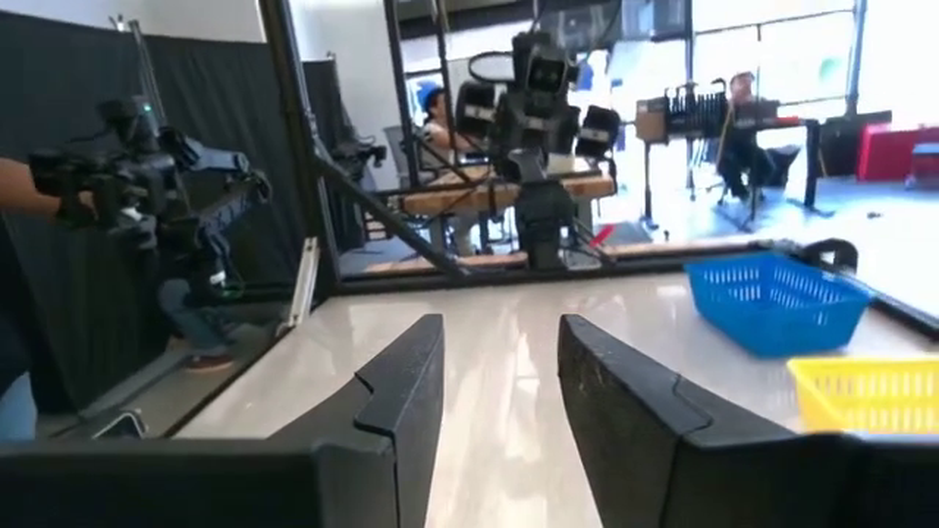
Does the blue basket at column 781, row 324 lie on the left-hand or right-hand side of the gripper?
right
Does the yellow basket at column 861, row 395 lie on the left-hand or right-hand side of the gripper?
right
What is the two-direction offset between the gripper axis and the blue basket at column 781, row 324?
28.0 cm to the right / 15.2 cm down
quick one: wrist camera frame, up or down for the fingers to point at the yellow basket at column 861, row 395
down
